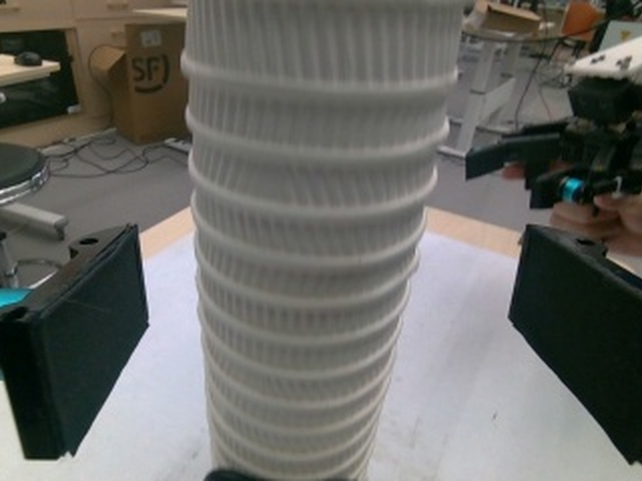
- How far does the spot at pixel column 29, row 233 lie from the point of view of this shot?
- I'd say 162.8cm.
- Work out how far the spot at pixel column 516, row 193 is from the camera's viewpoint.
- 241.0cm or so.
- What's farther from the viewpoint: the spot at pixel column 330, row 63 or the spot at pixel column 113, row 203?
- The spot at pixel column 113, row 203 is deeper.
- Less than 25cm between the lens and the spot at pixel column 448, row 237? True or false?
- false
